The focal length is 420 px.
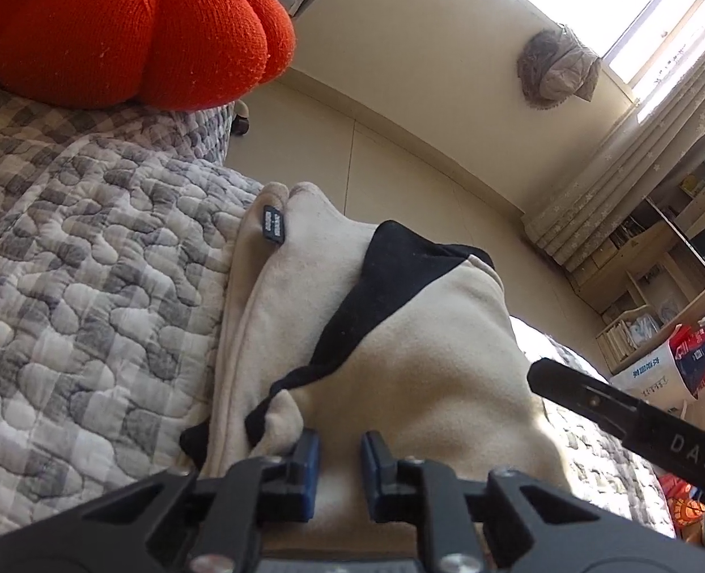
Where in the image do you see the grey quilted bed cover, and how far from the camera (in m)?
(29,295), 0.143 m

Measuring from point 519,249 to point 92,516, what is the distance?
2.194 m

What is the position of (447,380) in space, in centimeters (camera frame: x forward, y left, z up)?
(16.6, -3.9, -3.7)

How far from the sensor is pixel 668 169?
68.40 inches

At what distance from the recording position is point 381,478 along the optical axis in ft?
0.329

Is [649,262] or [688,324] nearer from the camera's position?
[688,324]

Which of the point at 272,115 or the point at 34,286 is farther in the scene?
the point at 272,115

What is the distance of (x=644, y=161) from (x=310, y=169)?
5.553 feet

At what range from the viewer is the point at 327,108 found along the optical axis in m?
1.897

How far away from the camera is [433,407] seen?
6.26 inches

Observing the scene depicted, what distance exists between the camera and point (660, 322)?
1.680 meters

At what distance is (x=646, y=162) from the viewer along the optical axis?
172.4cm

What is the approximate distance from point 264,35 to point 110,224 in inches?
9.39

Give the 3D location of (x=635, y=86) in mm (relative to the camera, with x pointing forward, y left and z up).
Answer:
(1738, -1530, 1142)

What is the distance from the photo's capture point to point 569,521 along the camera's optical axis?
0.070 meters

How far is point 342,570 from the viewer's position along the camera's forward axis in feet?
0.180

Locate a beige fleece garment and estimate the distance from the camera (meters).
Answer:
[426, 351], 0.172 meters

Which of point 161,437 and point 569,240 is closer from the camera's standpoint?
point 161,437

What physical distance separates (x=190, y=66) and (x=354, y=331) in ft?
0.786
